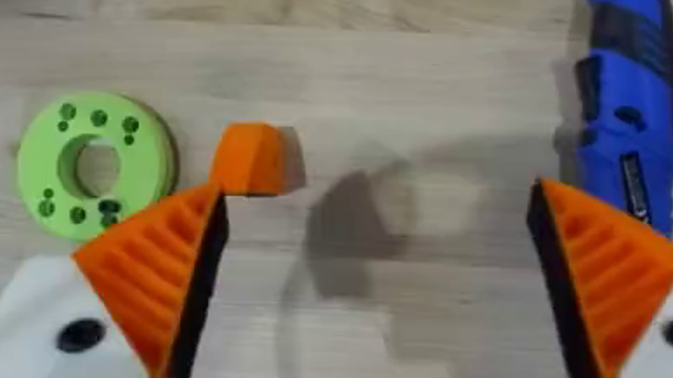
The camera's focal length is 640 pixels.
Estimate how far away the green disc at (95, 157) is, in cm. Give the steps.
Actual size ≈ 9.0 cm
Opposite edges: (23, 198), (159, 121)
Apparent size = √((159 − 23)² + (198 − 121)²) = 156 px
Distance = focal length × actual size / apparent size = 640 × 9.0 / 156 = 36.9 cm
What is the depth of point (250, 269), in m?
0.380
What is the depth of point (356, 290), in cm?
37.6
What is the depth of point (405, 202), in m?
0.378
